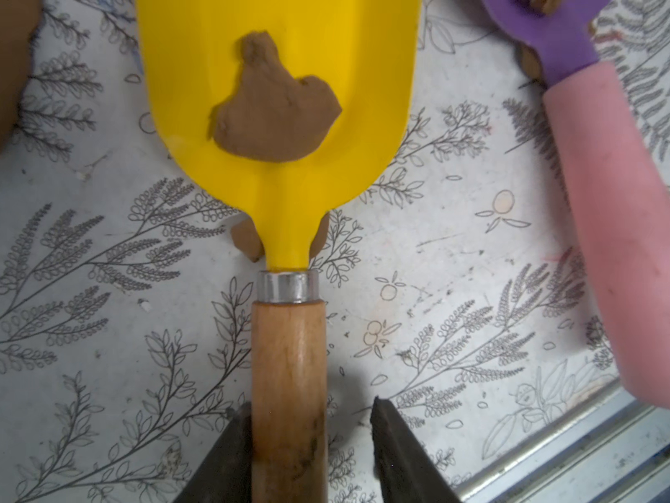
Which way and how far, horizontally and vertically, to line the fingers up with the yellow hand trowel? -> 9 millimetres right / 102 millimetres up
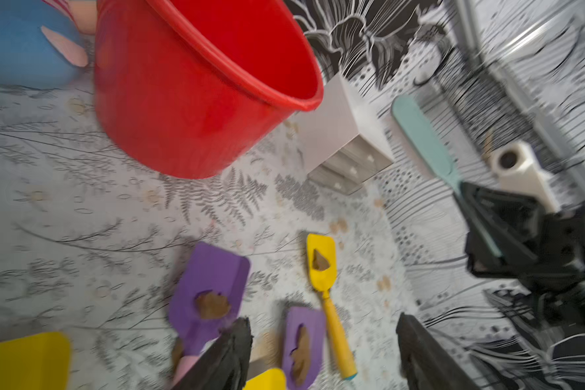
Which way and how far, horizontally and vertically, to line the fingers up with the bucket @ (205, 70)? -> 82 millimetres left / 93 millimetres up
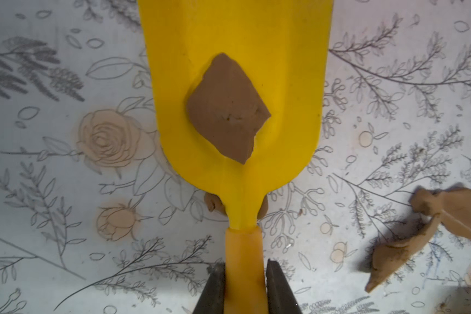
Which way and how far, horizontally and vertically, to line the fingers up with the yellow hand trowel? -> 13 millimetres right / 99 millimetres up
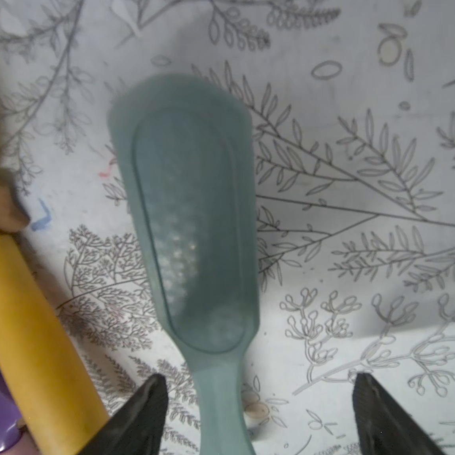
Which way and how far, horizontally and vertically, to line the fingers up with the yellow plastic hand trowel @ (62, 410)? -> 79 millimetres left / 17 millimetres down
